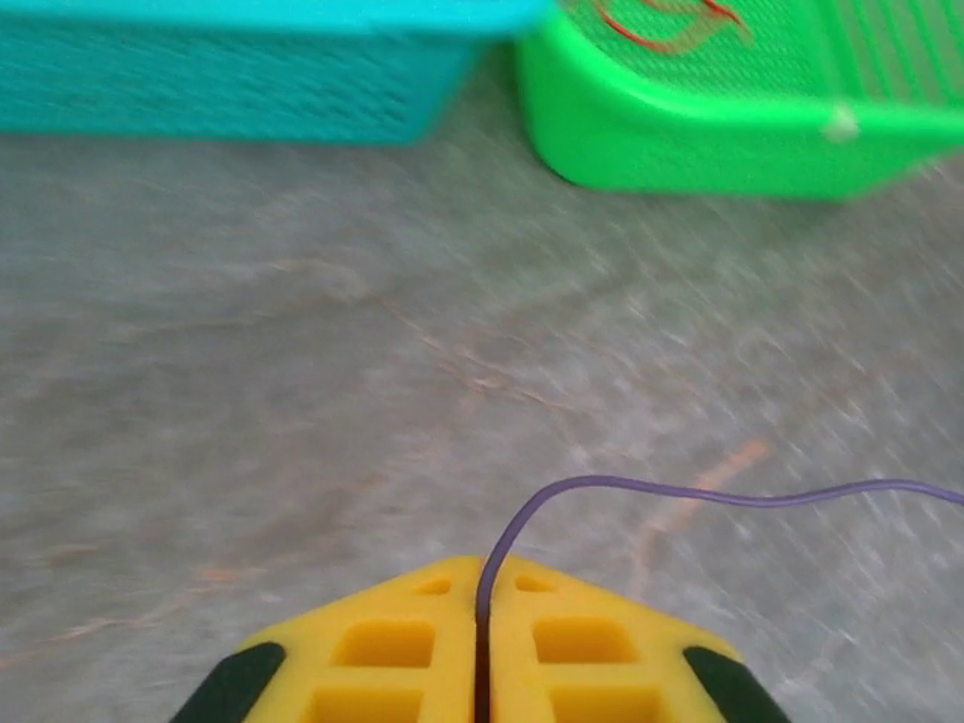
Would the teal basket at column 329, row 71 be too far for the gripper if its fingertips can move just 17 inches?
nope

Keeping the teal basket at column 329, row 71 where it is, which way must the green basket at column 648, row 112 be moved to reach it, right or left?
left

